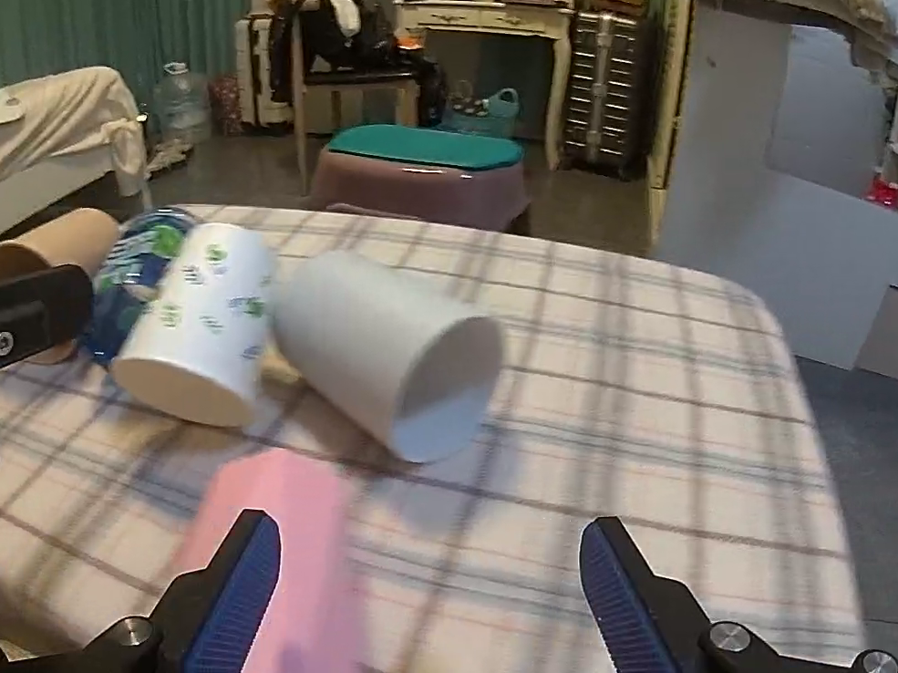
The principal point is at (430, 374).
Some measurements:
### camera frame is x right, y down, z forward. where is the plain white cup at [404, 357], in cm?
(-1.1, -0.6, 21.2)

